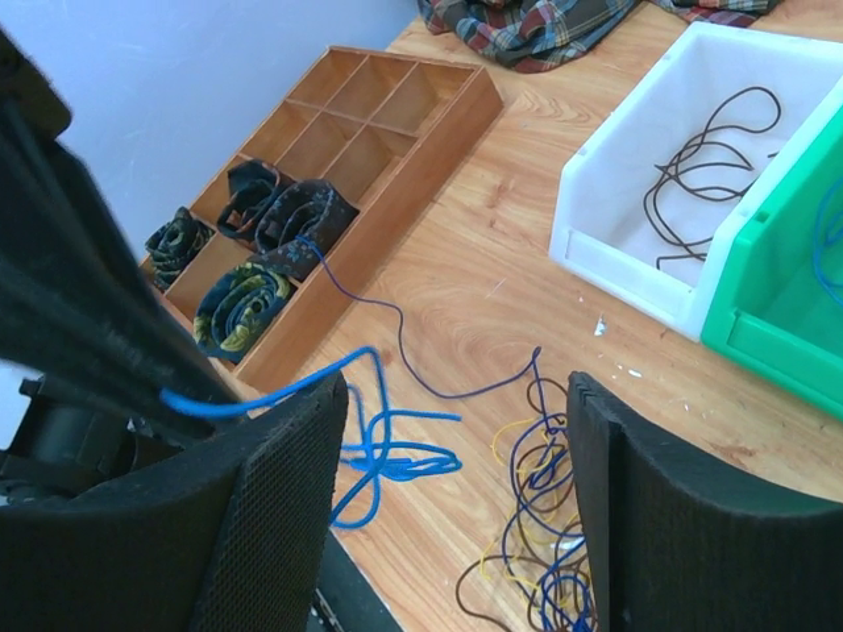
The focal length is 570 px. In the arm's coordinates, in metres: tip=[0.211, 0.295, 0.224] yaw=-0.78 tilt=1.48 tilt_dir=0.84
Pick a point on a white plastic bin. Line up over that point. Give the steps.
White plastic bin: pixel (721, 59)
Going straight down, the gripper lands at: (628, 548)
Error right in the image ~ 0.117 m
Error up in the image ~ 0.280 m
Image right, in the arm's axes = (cos(yaw), sin(yaw)) = (cos(-0.78), sin(-0.78)) = (0.711, -0.703)
Image up, in the arm's axes = (-sin(yaw), cos(yaw)) = (0.703, 0.711)
Move = error right * image right + error up * image up = 0.117 * (0.711, -0.703) + 0.280 * (0.703, 0.711) = (0.280, 0.117) m
Target = tip + move = (0.211, 0.295) + (0.280, 0.117) = (0.491, 0.412) m
Length of the move = sqrt(0.280**2 + 0.117**2) = 0.303 m
Already lined up (within 0.02 m)? 0.303 >= 0.02, so no
